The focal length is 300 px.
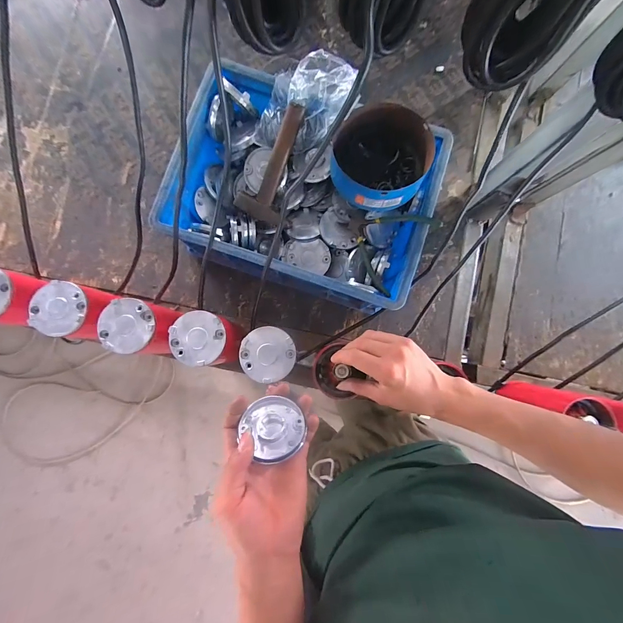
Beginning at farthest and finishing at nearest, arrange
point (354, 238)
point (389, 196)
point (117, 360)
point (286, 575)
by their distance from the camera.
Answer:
point (117, 360)
point (354, 238)
point (389, 196)
point (286, 575)

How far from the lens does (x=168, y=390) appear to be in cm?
137.1

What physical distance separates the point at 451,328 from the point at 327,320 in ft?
0.79

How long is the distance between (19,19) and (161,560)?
6.710ft

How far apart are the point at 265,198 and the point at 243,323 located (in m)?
0.23

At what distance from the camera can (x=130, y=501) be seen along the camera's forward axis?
1.39 meters

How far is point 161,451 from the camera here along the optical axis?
1414mm

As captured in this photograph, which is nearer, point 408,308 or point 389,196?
point 389,196

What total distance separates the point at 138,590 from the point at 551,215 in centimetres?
215.9

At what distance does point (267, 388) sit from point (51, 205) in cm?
101.2

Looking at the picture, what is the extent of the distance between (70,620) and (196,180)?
2254 millimetres

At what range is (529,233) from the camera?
618mm

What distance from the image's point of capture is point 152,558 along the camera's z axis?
4.828ft

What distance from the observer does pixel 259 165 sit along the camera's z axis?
508 mm

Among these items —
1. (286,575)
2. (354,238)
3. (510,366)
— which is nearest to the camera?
(286,575)

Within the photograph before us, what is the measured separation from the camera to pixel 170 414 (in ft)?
4.57

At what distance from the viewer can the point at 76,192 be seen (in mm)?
607

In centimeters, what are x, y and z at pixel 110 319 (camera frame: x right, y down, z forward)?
(-27.6, 1.0, 41.3)

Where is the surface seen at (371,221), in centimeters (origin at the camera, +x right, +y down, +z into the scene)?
(9.5, -14.3, 47.9)

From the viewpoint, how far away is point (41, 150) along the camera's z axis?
617mm

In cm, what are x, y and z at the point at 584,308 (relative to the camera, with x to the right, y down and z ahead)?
(55.3, -0.7, 61.0)

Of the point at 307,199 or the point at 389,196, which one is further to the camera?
the point at 307,199
